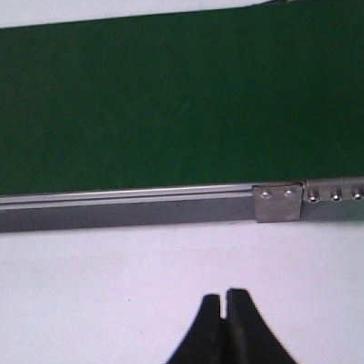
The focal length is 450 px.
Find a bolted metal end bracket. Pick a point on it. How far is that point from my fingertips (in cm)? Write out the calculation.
Where the fingertips would meet: at (234, 327), depth: about 11.7 cm
Bolted metal end bracket: at (279, 202), depth: about 30.9 cm
Ahead = object depth - fingertip depth = 30.9 - 11.7 = 19.2 cm
Right of the fingertips: about 3.6 cm
Down from the fingertips: about -3.3 cm
Distance = sqrt(ahead^2 + right^2 + down^2) = sqrt(19.2^2 + 3.6^2 + (-3.3)^2) = 19.8 cm
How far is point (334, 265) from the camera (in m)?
0.33
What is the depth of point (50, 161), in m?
0.31
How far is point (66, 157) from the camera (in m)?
0.31
